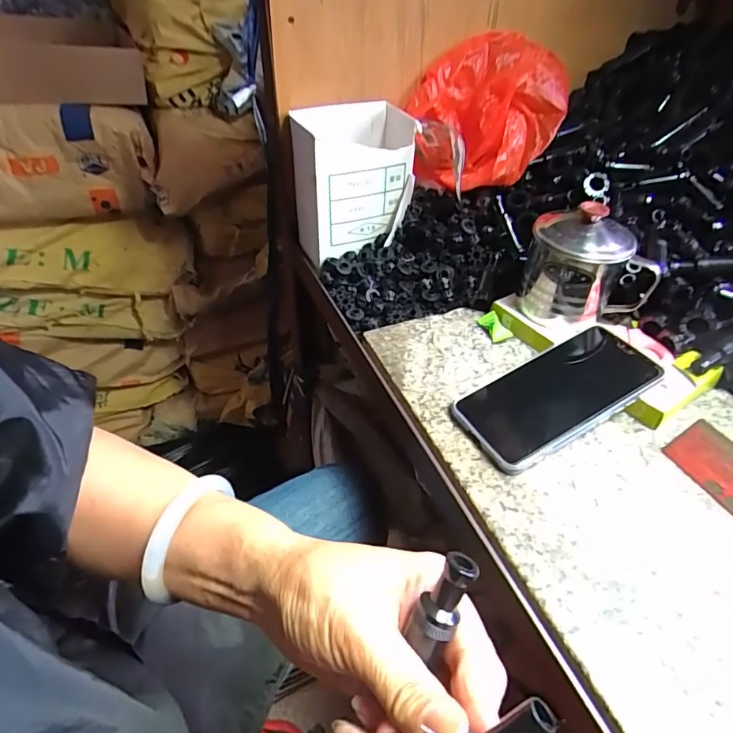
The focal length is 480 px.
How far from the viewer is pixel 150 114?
0.91 meters

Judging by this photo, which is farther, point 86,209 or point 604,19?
point 86,209

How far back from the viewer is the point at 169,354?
120.5cm

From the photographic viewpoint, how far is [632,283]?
0.43 meters

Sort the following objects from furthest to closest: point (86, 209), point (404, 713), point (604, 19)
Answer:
point (86, 209) > point (604, 19) > point (404, 713)

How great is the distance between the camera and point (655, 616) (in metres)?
0.27

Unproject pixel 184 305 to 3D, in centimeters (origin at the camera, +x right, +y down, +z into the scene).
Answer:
(-38.2, -12.8, 99.7)

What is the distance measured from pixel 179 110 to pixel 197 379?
25.82 inches

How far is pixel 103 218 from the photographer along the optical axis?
92.3 centimetres

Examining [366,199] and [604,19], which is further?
[604,19]

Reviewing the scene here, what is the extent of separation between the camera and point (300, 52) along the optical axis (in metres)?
0.50

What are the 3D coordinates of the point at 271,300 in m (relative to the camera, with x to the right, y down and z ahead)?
(-0.243, -0.169, 1.216)

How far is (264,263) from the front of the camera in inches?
42.86

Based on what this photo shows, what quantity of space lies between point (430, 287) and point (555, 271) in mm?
136

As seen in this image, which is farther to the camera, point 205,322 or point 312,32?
point 205,322

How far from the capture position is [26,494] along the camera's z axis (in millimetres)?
230

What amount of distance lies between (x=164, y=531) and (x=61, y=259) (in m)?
0.90

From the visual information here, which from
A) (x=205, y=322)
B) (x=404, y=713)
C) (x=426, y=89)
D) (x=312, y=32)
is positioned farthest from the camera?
(x=205, y=322)

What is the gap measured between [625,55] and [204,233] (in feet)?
2.64

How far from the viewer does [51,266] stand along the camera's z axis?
0.93 metres

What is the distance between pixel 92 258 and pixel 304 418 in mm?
542

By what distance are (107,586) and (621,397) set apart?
43.6 cm

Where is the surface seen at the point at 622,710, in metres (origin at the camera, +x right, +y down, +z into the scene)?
(0.127, 0.171, 0.237)
